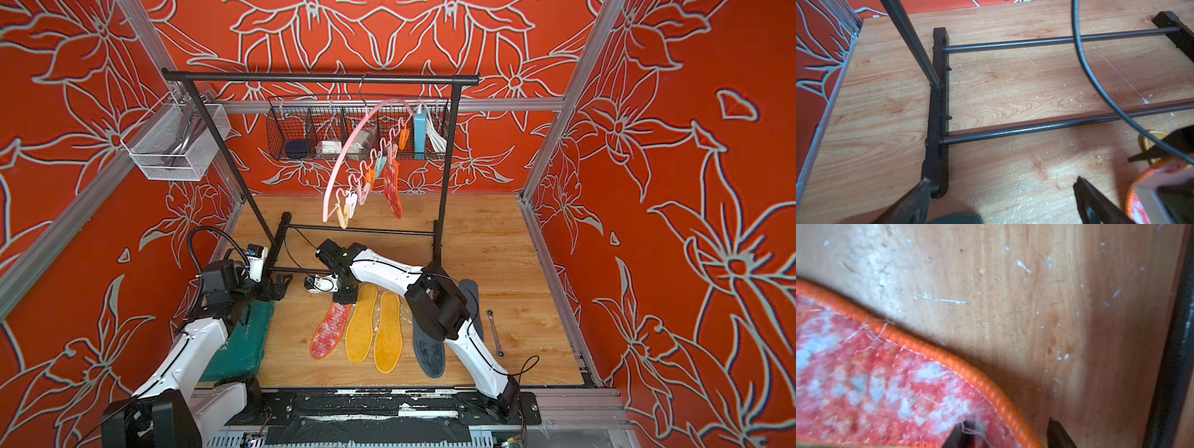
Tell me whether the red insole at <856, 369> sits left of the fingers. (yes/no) yes
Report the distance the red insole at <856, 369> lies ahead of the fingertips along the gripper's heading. 0.012 meters
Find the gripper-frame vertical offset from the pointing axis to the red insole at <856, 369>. up 0.027 meters
